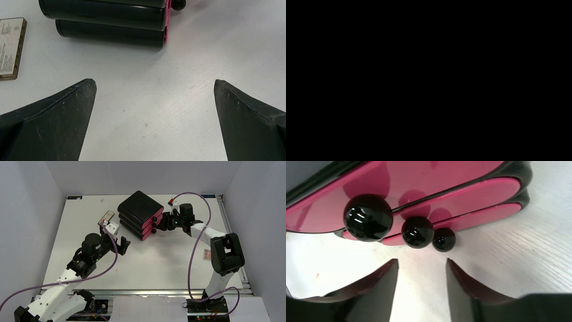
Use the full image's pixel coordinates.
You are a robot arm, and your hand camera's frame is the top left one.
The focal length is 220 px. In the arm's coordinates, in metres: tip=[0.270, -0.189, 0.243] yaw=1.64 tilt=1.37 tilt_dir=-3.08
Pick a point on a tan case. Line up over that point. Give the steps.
Tan case: at (7, 48)
Where the gripper would land: (156, 136)
Gap right in the picture: about -0.281 m
Gap up in the picture: about 0.151 m
Picture right, in the arm's axes = (cos(yaw), sin(yaw)) = (cos(1.64), sin(1.64)) = (-0.069, 0.998)
Picture up, in the arm's axes = (-sin(yaw), cos(yaw)) = (-0.998, -0.069)
Move = gap right * picture right + gap up * picture up = -0.281 * (-0.069, 0.998) + 0.151 * (-0.998, -0.069) = (-0.131, -0.291) m
Target = tip + move = (0.270, -0.189) + (-0.131, -0.291) = (0.139, -0.480) m
Length of the move = sqrt((-0.131)^2 + (-0.291)^2) = 0.319 m
Already lined up (within 0.02 m)? 0.319 >= 0.02, so no
